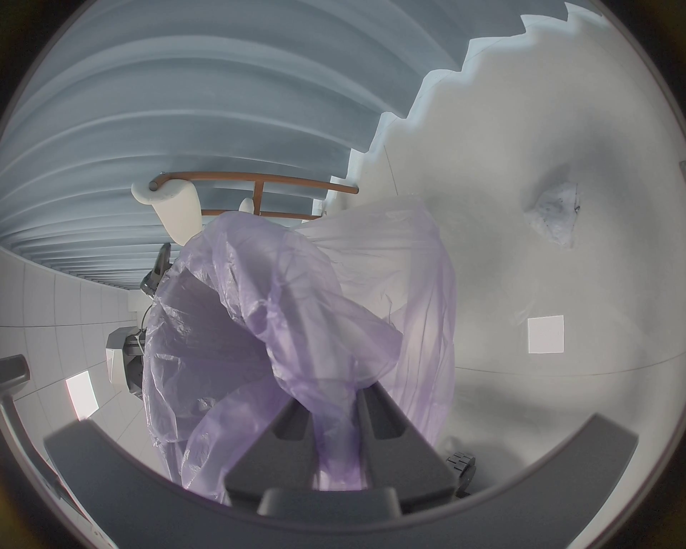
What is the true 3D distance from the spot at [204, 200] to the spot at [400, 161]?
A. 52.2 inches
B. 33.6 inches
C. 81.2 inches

B.

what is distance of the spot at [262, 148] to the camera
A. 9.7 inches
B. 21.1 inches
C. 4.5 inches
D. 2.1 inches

B.

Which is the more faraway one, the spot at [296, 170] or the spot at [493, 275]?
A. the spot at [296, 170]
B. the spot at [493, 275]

A.

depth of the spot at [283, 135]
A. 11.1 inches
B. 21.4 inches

B.

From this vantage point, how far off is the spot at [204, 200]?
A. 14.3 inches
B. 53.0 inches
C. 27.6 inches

C.

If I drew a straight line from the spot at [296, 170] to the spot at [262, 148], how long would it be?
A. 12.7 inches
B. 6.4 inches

B.

